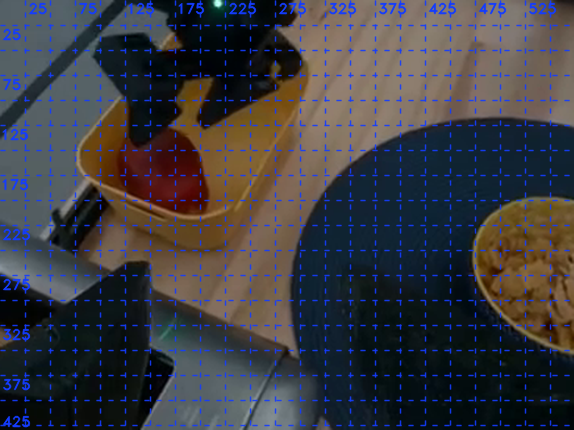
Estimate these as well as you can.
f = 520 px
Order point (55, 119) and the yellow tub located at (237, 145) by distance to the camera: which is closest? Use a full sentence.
Of point (55, 119) and the yellow tub located at (237, 145), the lower depth value goes to the yellow tub located at (237, 145).

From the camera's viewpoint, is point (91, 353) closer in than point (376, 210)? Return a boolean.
True

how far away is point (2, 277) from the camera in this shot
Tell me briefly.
The distance between the lens and point (2, 277) is 9.3 inches.

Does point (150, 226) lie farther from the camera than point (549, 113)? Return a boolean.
False

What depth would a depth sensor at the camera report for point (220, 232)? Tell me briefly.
The camera is separated from point (220, 232) by 16.7 inches.

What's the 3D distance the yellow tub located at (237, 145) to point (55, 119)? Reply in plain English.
Straight-line distance, the yellow tub located at (237, 145) to point (55, 119): 54.0 inches.

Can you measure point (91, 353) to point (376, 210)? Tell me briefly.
Straight-line distance, point (91, 353) to point (376, 210): 16.7 inches.

